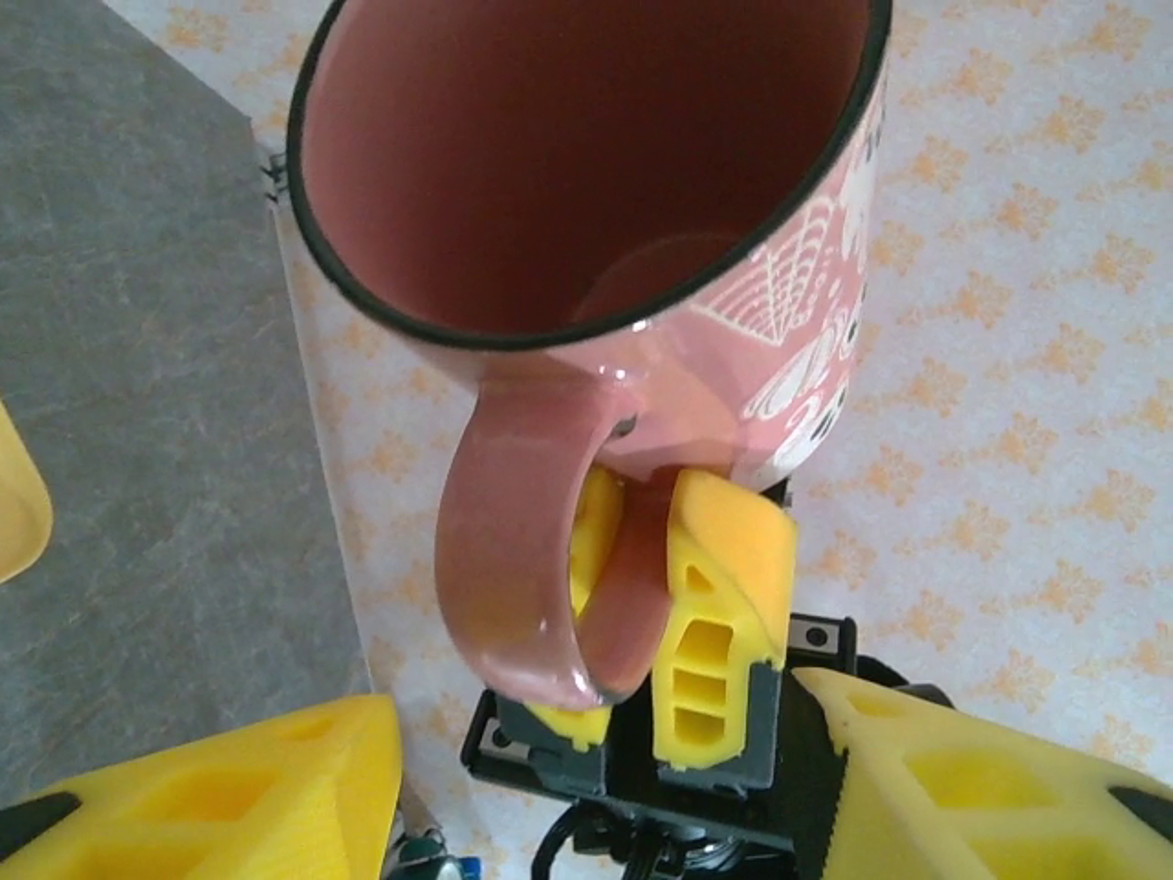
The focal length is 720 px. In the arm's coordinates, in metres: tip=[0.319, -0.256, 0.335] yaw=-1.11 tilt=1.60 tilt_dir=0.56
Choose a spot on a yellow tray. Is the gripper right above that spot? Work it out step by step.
Yellow tray: at (30, 532)
Where the gripper would land: (575, 711)
Gap right in the picture ≈ 0.019 m, ignoring height (the point only appears left of the landing spot because of the viewpoint)
Gap up in the picture ≈ 0.246 m
Picture right, in the arm's axes = (cos(yaw), sin(yaw)) = (cos(-1.11), sin(-1.11)) = (0.445, -0.896)
Picture up, in the arm's axes = (-sin(yaw), cos(yaw)) = (0.896, 0.445)
Move = gap right × picture right + gap up × picture up = 0.019 × (0.445, -0.896) + 0.246 × (0.896, 0.445) = (0.229, 0.092) m
New position = tip + move = (0.319, -0.256) + (0.229, 0.092) = (0.548, -0.164) m
Length of the move = √(0.229² + 0.092²) = 0.247 m
Lined up (within 0.02 m)? 0.247 ≥ 0.02, so no
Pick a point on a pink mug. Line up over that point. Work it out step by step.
Pink mug: at (600, 202)
Where the gripper would land: (575, 711)
Gap right in the picture ≈ -0.056 m, ignoring height (the point only appears right of the landing spot because of the viewpoint)
Gap up in the picture ≈ 0.099 m
Picture right, in the arm's axes = (cos(yaw), sin(yaw)) = (cos(-1.11), sin(-1.11)) = (0.445, -0.896)
Picture up, in the arm's axes = (-sin(yaw), cos(yaw)) = (0.896, 0.445)
Move = gap right × picture right + gap up × picture up = -0.056 × (0.445, -0.896) + 0.099 × (0.896, 0.445) = (0.064, 0.094) m
New position = tip + move = (0.319, -0.256) + (0.064, 0.094) = (0.383, -0.162) m
Length of the move = √(0.064² + 0.094²) = 0.114 m
Lined up before moving (within 0.02 m)? 0.114 ≥ 0.02, so no
